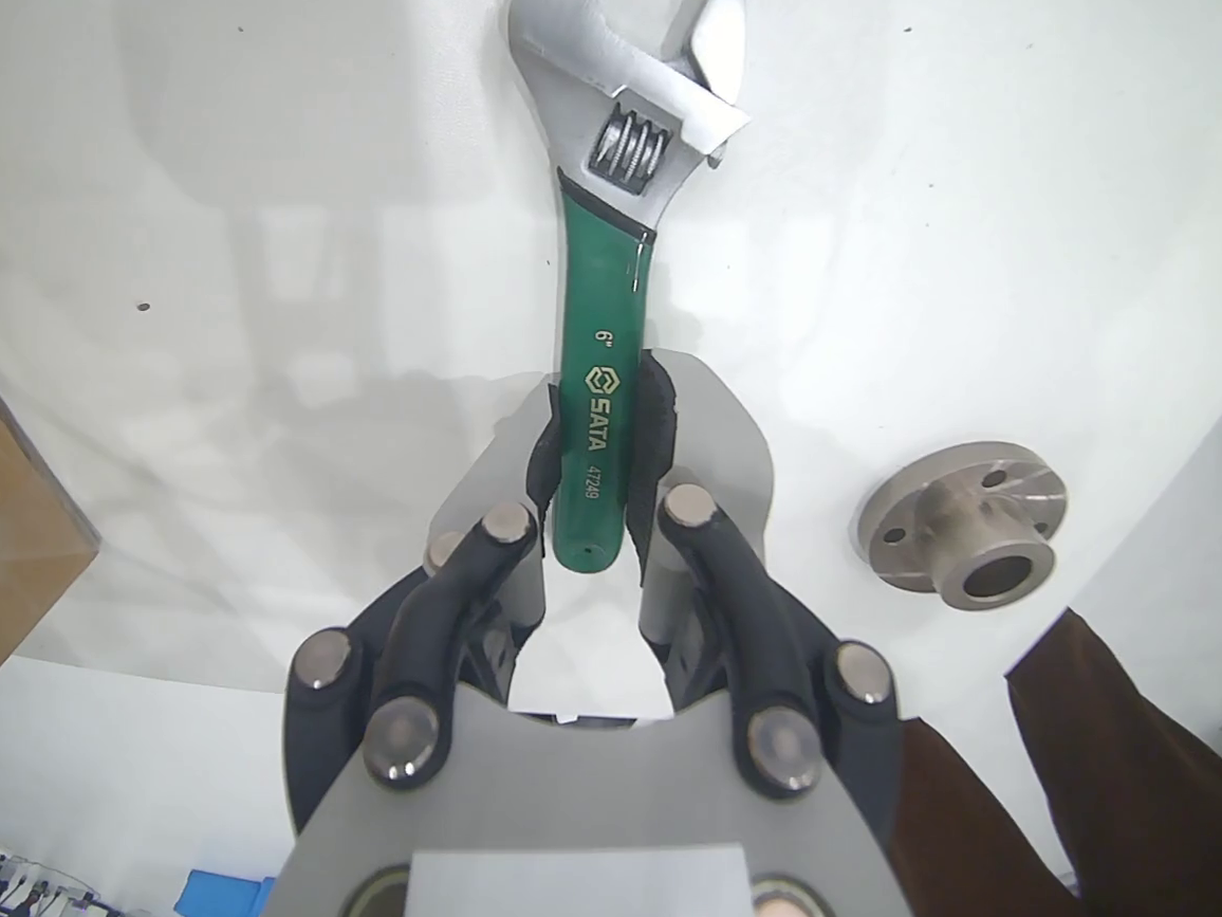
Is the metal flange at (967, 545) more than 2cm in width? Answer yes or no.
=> yes
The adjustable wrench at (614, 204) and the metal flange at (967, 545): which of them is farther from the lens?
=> the metal flange
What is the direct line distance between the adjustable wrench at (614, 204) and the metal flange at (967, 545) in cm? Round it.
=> 12cm
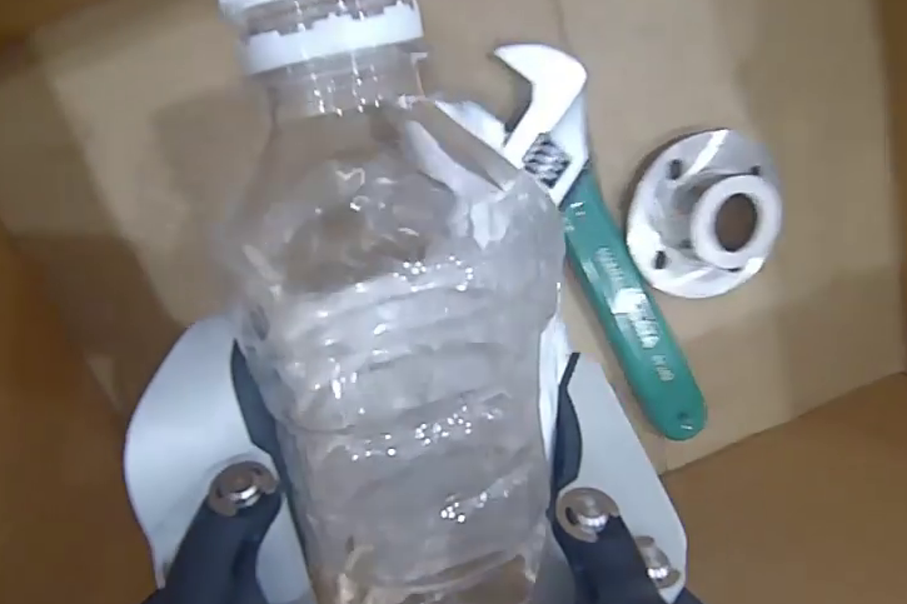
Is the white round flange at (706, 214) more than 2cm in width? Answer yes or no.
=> yes
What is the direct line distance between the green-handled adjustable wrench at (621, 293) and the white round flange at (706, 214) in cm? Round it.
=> 4cm
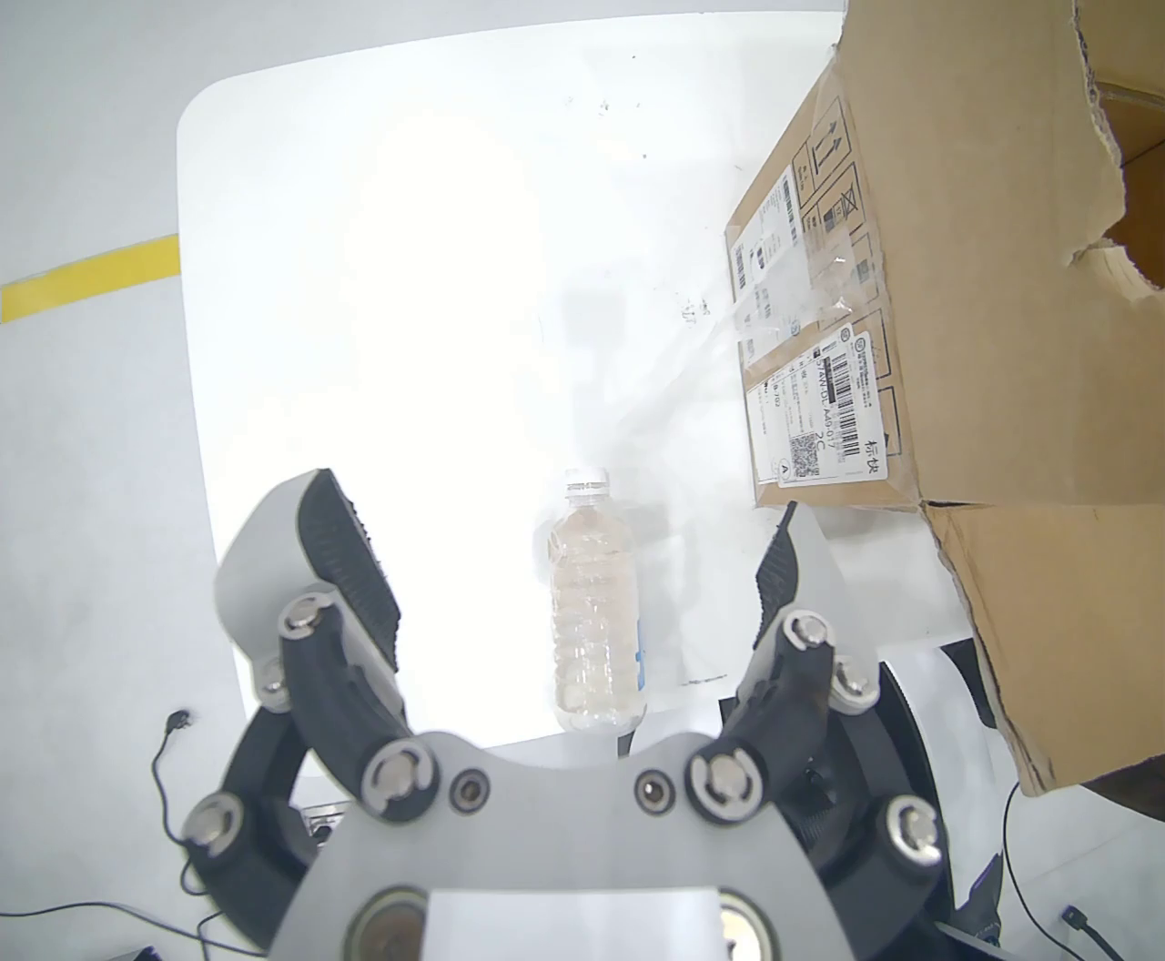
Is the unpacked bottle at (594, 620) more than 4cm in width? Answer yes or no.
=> yes
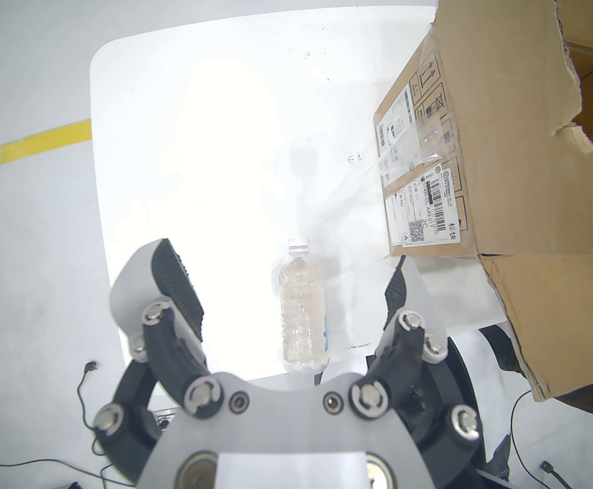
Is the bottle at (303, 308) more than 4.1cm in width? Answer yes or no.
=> yes
